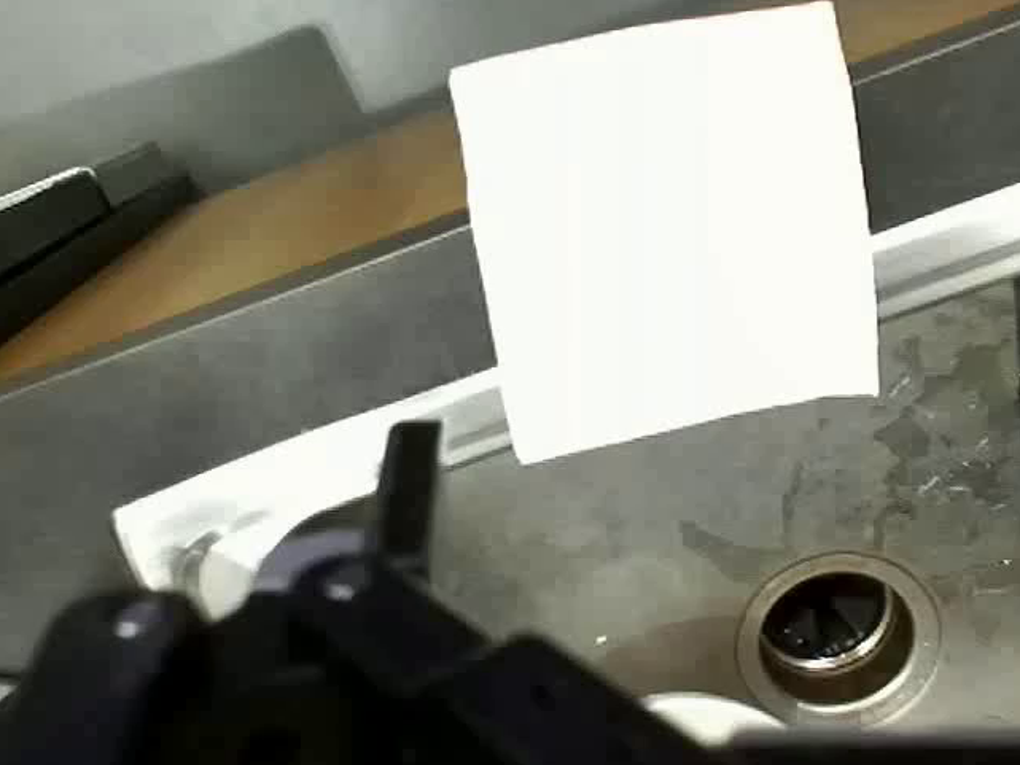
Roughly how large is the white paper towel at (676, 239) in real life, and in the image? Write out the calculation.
Physical span ≈ 15.0 cm
Edge pixels: (637, 27), (709, 418)
Span in pixels = √((709 - 637)² + (418 - 27)²) = 398 px
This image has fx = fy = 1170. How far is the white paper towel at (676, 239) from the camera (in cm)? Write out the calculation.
Depth = focal length · physical span / span in pixels = 1170 · 15.0 / 398 = 44.1 cm
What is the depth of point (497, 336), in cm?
44.0
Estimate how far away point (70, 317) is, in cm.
75.5
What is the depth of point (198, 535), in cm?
47.3
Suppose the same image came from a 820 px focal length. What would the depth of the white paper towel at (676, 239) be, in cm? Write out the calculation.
Depth = focal length · physical span / span in pixels = 820 · 15.0 / 398 = 30.9 cm
